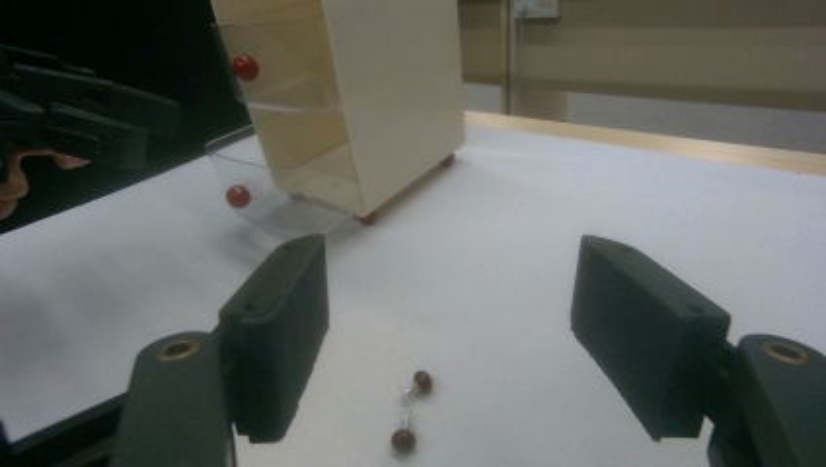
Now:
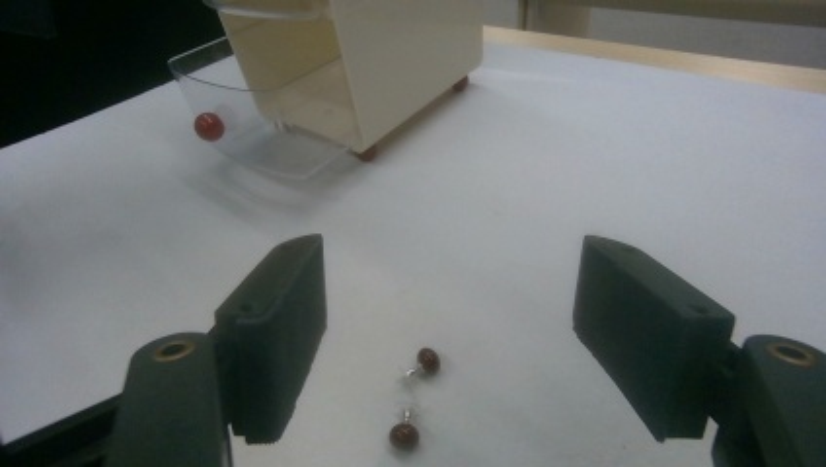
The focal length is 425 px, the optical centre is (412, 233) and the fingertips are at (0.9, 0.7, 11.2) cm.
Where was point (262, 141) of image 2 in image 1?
[278, 208]
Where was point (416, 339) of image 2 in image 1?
[413, 366]
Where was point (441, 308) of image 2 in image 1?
[433, 341]
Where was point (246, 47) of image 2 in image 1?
[268, 133]
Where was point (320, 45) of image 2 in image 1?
[331, 133]
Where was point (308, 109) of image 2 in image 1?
[318, 182]
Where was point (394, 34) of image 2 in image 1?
[391, 121]
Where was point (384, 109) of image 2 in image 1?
[383, 181]
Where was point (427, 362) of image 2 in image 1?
[422, 383]
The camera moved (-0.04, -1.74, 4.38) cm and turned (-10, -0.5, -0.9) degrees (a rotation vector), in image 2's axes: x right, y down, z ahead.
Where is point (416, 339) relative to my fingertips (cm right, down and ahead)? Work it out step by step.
Match in image 1: (413, 366)
Lens distortion: small
With the camera's turn undone = (413, 366) rotated by (10, 0.5, 0.9) degrees = (415, 288)
Parallax in y = 288 - 339 = -51 px
Pixels from centre = 288 - 233 = 55 px
Depth = (focal length * move down - pixels from centre * move ahead) / parallax = (425 * (-1.74) - 55 * 4.38) / (-51) = (-739.5 - 240.9) / (-51) = -980.4 / (-51) = 19.2 cm
Right of the camera = (x - centre x) * depth / focal length = (416 - 412) * 19.2 / 425 = 0.2 cm
Down from the camera = (y - centre y) * depth / focal length = (339 - 233) * 19.2 / 425 = 4.8 cm
Offset = (right, down, depth) - fingertips = (0.2, 4.8, 19.2) - (0.9, 0.7, 11.2) = (-0.7, 4.1, 8.0) cm
Between the fingers? no
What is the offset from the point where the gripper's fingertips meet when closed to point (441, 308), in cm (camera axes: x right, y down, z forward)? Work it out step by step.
Match in image 1: (433, 341)
Lens distortion: small
With the camera's turn undone = (433, 341) rotated by (10, 0.5, 0.9) degrees = (435, 265)
Parallax in y = 265 - 308 = -43 px
Pixels from centre = 265 - 233 = 32 px
Depth = (focal length * move down - pixels from centre * move ahead) / parallax = (425 * (-1.74) - 32 * 4.38) / (-43) = (-739.5 - 140.16) / (-43) = -879.66 / (-43) = 20.5 cm
Right of the camera = (x - centre x) * depth / focal length = (441 - 412) * 20.5 / 425 = 1.4 cm
Down from the camera = (y - centre y) * depth / focal length = (308 - 233) * 20.5 / 425 = 3.6 cm
Offset = (right, down, depth) - fingertips = (1.4, 3.6, 20.5) - (0.9, 0.7, 11.2) = (0.5, 2.9, 9.3) cm
Between the fingers? no
